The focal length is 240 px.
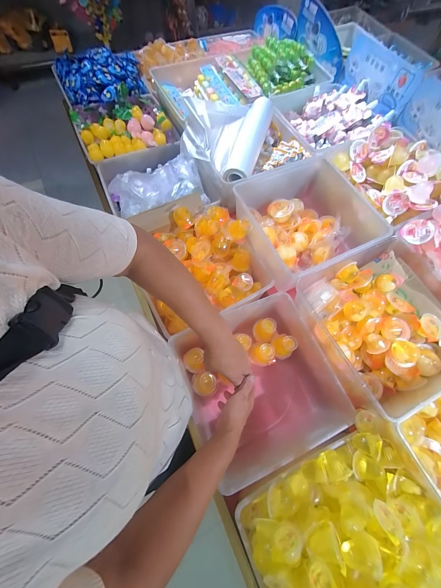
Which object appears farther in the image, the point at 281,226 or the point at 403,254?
the point at 281,226

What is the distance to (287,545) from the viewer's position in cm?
35.3

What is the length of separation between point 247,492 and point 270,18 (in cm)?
164.7

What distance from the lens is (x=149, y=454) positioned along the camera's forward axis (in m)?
0.250

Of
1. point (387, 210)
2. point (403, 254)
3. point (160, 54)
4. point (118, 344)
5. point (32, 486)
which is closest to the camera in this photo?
point (32, 486)

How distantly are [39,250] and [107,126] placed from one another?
736 mm

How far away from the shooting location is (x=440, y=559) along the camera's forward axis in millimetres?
345

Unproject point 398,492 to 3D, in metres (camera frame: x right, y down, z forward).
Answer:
(0.301, 0.336, 0.407)

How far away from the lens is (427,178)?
64.3 cm

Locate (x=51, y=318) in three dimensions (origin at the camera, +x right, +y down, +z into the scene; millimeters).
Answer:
(-153, 22, 217)

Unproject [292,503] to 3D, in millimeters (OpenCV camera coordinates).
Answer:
(116, 341, 392)

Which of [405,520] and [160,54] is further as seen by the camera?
[160,54]

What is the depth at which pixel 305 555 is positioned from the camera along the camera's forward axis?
1.256 feet

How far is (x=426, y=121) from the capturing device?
0.688m

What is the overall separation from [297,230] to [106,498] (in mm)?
674

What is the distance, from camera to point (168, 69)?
0.849 metres

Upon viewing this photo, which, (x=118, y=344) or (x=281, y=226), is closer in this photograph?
(x=118, y=344)

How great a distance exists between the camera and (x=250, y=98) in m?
0.770

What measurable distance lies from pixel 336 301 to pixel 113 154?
0.758 m

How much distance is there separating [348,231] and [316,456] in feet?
1.793

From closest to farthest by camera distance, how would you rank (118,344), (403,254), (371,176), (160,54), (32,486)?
(32,486), (118,344), (403,254), (371,176), (160,54)

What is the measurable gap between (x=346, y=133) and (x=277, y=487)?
3.269 ft

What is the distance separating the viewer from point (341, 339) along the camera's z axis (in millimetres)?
529
